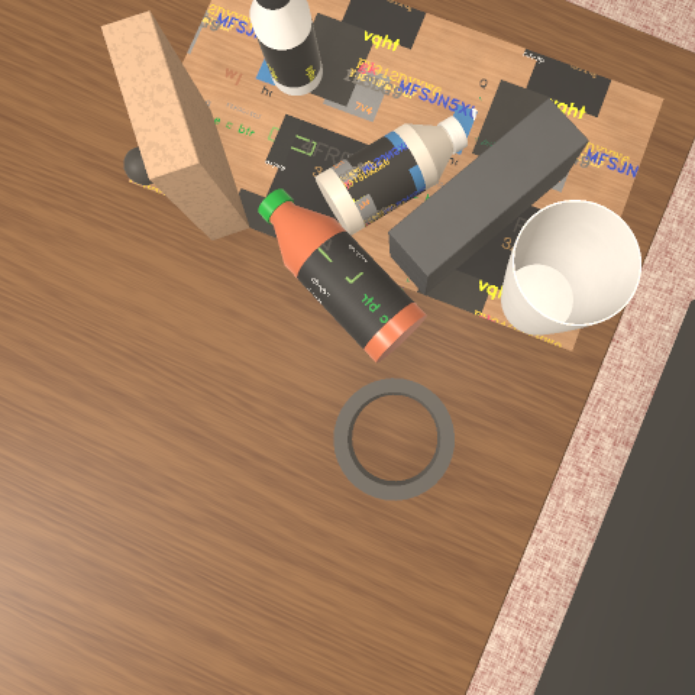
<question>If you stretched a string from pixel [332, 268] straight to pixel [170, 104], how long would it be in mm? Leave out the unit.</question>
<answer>169</answer>
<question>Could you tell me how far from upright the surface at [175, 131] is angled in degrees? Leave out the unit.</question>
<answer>90</answer>
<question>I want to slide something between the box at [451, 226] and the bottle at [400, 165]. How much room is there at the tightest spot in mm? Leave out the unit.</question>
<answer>17</answer>
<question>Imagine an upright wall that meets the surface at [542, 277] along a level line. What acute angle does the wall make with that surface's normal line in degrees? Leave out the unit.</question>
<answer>0</answer>
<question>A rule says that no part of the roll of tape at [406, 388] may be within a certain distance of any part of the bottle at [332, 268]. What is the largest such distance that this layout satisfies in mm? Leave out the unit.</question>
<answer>16</answer>
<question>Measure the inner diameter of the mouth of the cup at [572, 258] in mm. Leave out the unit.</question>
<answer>88</answer>
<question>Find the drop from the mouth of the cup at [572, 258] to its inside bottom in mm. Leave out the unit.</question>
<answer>133</answer>
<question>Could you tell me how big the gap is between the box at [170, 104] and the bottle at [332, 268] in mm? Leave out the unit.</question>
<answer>15</answer>
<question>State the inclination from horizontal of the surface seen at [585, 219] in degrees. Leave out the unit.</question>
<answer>86</answer>
